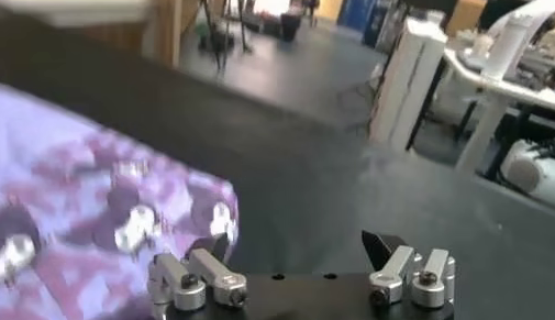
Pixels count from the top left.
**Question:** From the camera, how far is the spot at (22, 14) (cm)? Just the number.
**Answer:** 64.8

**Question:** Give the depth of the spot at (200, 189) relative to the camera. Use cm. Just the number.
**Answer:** 24.8

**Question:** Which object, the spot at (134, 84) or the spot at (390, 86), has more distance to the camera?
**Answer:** spot at (390, 86)

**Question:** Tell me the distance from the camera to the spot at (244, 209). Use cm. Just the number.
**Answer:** 31.2

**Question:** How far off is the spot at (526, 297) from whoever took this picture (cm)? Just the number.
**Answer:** 29.5

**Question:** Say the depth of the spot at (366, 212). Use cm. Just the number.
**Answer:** 34.9

